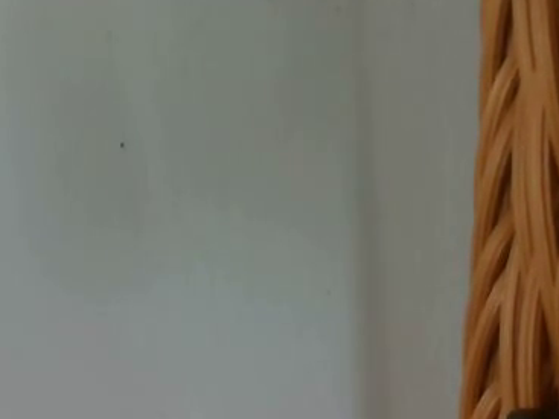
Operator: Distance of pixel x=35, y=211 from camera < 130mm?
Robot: no
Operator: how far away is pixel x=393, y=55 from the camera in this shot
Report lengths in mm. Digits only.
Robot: 244
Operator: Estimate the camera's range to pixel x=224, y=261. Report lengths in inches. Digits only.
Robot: 9.1
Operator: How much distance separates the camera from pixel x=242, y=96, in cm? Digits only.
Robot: 22.8
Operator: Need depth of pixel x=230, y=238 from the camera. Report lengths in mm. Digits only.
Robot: 230
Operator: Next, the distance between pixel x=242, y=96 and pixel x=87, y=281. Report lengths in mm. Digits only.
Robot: 58
